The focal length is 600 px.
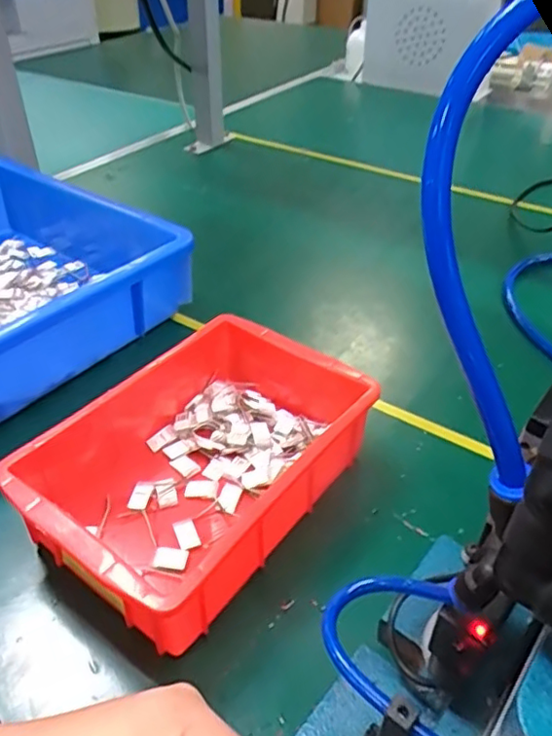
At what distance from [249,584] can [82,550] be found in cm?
9.8

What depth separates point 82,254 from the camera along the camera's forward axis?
0.58m

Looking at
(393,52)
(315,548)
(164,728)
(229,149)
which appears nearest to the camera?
(164,728)

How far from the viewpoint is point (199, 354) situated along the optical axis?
410mm

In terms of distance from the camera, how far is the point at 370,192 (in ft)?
2.65

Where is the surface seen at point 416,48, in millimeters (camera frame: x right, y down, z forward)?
(216, -494, 907)

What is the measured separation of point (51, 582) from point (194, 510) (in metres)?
0.09

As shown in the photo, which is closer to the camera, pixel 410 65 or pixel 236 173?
pixel 236 173

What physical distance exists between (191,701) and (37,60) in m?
0.99

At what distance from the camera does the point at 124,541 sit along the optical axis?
34.6 centimetres

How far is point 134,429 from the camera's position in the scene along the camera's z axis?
395 mm

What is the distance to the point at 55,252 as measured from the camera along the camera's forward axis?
568mm

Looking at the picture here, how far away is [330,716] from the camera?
26.8 cm

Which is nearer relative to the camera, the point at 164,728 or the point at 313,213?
the point at 164,728

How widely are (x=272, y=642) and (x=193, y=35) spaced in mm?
653

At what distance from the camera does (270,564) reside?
1.122ft

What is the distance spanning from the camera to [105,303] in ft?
1.38

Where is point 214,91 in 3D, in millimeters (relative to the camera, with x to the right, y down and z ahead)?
(-77, -347, 734)

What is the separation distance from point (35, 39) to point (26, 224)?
15.45 inches

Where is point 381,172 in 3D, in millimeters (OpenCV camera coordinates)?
(143, -265, 802)

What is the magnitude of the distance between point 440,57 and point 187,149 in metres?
0.44

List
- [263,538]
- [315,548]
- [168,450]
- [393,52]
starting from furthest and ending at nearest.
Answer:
[393,52]
[168,450]
[315,548]
[263,538]

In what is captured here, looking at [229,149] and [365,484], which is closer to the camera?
[365,484]
